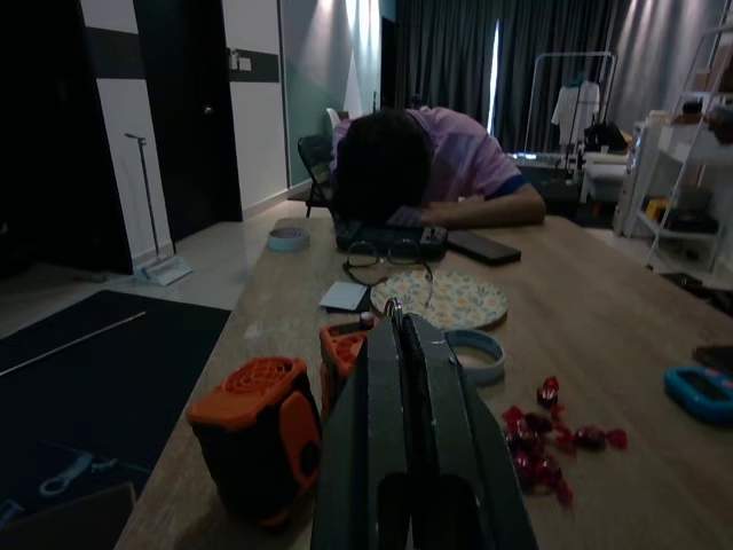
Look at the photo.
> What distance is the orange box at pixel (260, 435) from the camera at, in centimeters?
31.0
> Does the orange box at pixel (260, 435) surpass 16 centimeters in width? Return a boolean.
false
